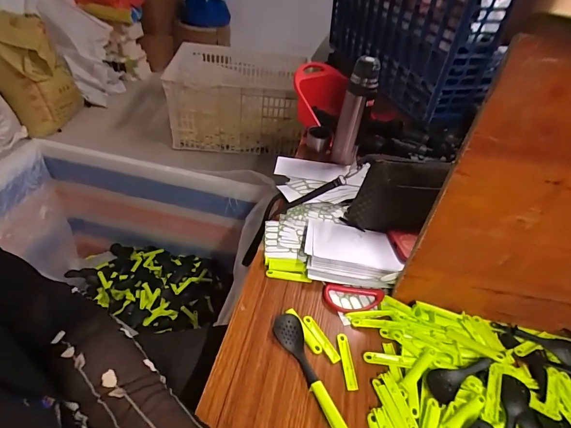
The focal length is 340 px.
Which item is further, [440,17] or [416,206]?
[440,17]

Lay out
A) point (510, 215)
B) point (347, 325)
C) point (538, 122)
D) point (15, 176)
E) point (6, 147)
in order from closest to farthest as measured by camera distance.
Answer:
point (538, 122) → point (510, 215) → point (347, 325) → point (15, 176) → point (6, 147)

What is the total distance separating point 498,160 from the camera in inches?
15.06

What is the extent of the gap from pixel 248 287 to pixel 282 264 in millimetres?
74

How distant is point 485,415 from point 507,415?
27 mm

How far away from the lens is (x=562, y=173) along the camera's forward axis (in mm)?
382

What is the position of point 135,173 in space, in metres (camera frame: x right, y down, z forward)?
(-0.506, -0.136, 1.161)

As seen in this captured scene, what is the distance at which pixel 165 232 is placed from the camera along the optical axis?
1318mm

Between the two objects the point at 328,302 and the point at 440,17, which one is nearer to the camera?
the point at 328,302

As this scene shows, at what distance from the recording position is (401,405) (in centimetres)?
43.6

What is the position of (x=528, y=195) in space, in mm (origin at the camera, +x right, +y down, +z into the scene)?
(285, -22, 403)

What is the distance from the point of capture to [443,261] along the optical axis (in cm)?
48.8

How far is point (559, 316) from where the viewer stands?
519mm

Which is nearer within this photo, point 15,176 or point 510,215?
point 510,215

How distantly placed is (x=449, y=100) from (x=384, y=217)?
60.4cm

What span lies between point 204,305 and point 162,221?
358 millimetres

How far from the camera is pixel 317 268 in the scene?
57.1cm

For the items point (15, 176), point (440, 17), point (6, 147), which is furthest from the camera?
point (6, 147)

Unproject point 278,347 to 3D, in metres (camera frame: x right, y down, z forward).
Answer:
(-0.009, 0.187, 0.479)

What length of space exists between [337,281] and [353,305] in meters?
0.046

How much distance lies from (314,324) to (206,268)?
2.813 ft

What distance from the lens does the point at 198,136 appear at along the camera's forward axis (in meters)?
2.149

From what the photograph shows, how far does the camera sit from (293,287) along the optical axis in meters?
0.561
